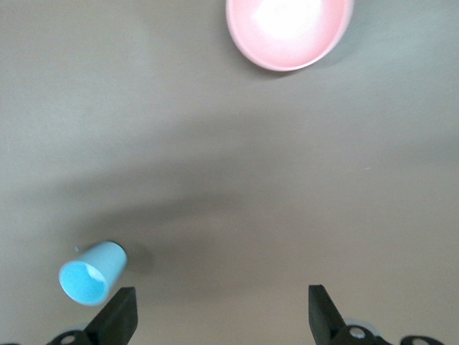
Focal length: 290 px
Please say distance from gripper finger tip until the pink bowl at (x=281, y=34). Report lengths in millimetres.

around 324 millimetres

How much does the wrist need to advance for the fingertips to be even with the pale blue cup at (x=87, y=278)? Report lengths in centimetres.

around 29.8 centimetres

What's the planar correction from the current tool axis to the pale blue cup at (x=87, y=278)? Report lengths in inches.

9.4 inches to the left / 5.1 inches down

